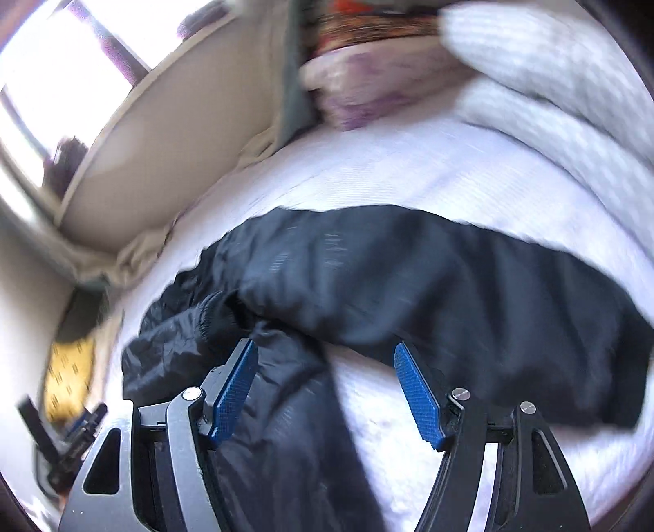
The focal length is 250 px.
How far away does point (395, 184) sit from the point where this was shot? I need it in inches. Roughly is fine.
I'd say 14 in.
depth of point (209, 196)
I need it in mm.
About 858 mm.
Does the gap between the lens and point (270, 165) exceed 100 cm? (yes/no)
No
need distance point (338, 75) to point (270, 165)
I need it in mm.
My estimate is 353 mm.
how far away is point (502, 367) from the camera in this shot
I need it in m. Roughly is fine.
Somewhere near 0.13 m.
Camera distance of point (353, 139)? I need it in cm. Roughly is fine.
Its depth is about 50 cm.
